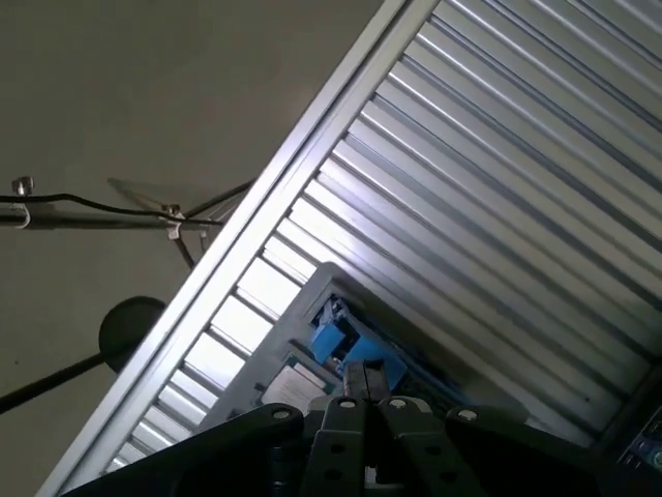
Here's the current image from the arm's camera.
What's the camera's distance to point (335, 474)? 86 millimeters.
Estimate the true distance between point (32, 373) and point (511, 333). About 1363 millimeters.
Is point (511, 333) nearer to the point the photo was taken from than point (93, 199)? True or false? true
i need the depth for point (173, 93) Its depth is about 1143 millimeters.
What is the depth value of point (32, 373)? That's 1191 millimeters.
Give me the range from the camera to point (152, 67). 1144 millimeters from the camera.
